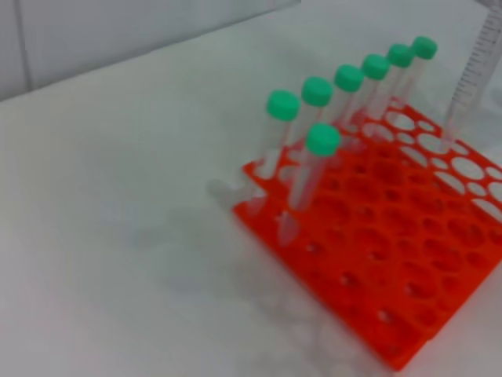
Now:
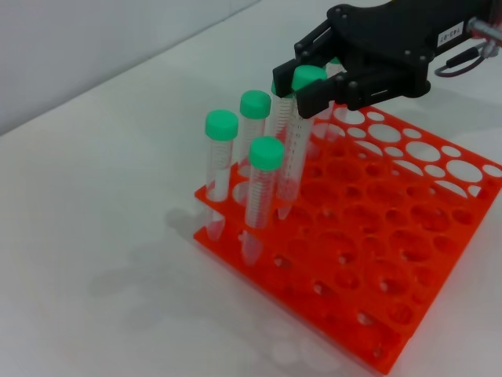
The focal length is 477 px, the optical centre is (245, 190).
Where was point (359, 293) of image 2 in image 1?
[386, 290]
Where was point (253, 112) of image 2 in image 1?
[314, 98]
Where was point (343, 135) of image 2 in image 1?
[392, 138]
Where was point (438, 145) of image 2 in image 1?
[483, 165]
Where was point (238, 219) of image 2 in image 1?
[280, 199]
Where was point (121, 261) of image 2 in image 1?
[161, 219]
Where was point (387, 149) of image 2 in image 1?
[433, 159]
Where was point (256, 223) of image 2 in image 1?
[298, 205]
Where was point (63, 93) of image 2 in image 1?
[126, 53]
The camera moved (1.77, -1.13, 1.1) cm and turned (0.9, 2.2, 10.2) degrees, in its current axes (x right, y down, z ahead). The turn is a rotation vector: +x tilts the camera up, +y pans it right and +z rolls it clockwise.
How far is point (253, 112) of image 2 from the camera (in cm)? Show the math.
Match in image 1: (314, 98)
Lens distortion: small
Without the rotation = (314, 98) rotated by (-0.9, -2.2, -10.2) degrees = (279, 97)
Shift in x = 279 - 253 = 26 px
Pixels from centre = 279 - 245 = 34 px
Depth = (focal length · move right - pixels from centre · move ahead) / shift = (477 · 1.77 - 34 · 1.1) / 26 = (844.29 - 37.4) / 26 = 806.89 / 26 = 31.0 cm
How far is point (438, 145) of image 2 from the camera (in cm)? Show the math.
Match in image 1: (483, 165)
Lens distortion: small
Without the rotation = (483, 165) rotated by (-0.9, -2.2, -10.2) degrees = (453, 134)
Shift in x = 453 - 438 = 15 px
Pixels from centre = 453 - 245 = 208 px
Depth = (focal length · move right - pixels from centre · move ahead) / shift = (477 · 1.77 - 208 · 1.1) / 15 = (844.29 - 228.8) / 15 = 615.49 / 15 = 41.0 cm
